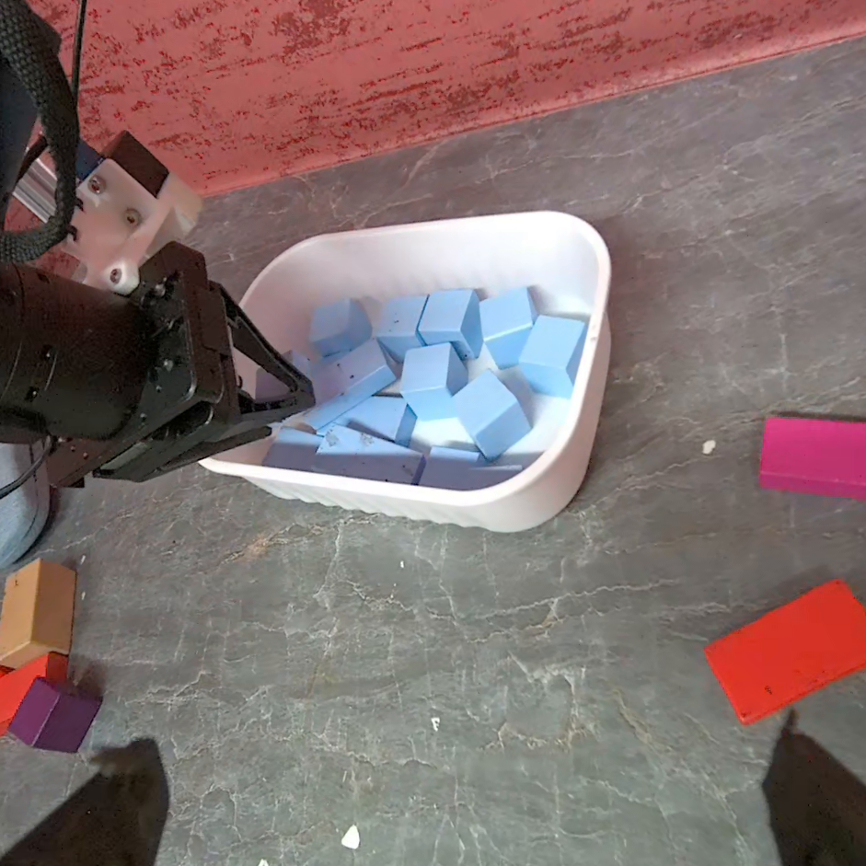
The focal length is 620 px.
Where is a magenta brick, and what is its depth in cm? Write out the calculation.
Location: (847, 459)
Endpoints: (841, 497), (847, 422)
Size in the image = sqrt((847 - 841)^2 + (497 - 422)^2) = 75 px
True size ≈ 3.1 cm
Depth = focal length * true size / size in the image = 620 * 3.1 / 75 = 25.6 cm
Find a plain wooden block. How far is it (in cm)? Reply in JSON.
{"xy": [42, 586], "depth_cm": 41.1}
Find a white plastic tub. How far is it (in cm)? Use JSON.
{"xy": [546, 252], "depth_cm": 35.2}
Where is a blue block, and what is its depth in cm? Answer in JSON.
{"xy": [558, 337], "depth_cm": 33.6}
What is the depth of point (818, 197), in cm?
35.2
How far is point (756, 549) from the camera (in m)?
0.275
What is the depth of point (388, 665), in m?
0.317
